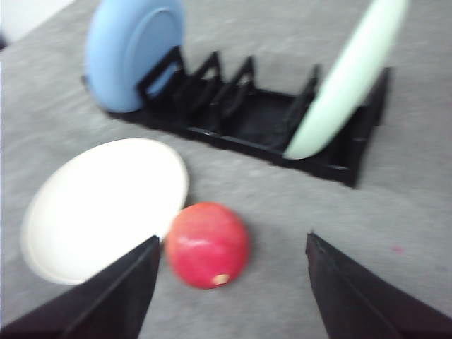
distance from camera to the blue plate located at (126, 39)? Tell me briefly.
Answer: 14.6 in.
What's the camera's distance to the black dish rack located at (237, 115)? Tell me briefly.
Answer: 18.0 in, roughly.
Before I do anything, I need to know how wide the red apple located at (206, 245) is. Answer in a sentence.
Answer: I'd estimate 2.9 in.
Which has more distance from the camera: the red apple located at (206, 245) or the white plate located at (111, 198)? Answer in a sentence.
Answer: The farther one is the white plate.
